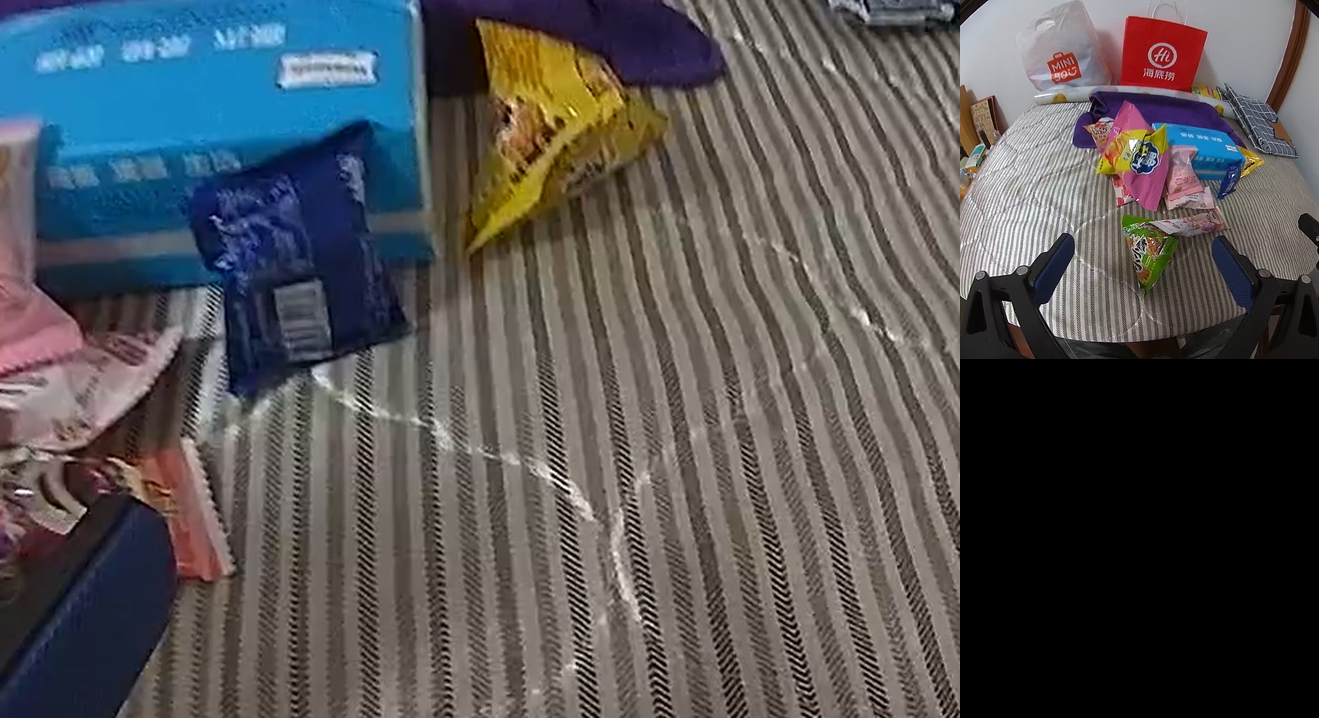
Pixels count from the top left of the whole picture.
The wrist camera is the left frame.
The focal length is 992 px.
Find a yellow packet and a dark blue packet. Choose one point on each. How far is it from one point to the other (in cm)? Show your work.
Yellow packet: pixel (552, 113), depth: about 27.4 cm
Dark blue packet: pixel (294, 265), depth: about 24.2 cm
Difference across the image: about 7.6 cm
Depth difference = 27.4 - 24.2 = 3.2 cm
Total distance = sqrt(difference across the image^2 + depth difference^2) = sqrt(7.6^2 + 3.2^2) = 8.2 cm
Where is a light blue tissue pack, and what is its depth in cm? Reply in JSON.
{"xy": [223, 105], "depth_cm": 25.2}
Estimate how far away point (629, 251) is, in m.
0.298
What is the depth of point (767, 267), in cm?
29.5
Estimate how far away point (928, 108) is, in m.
0.357
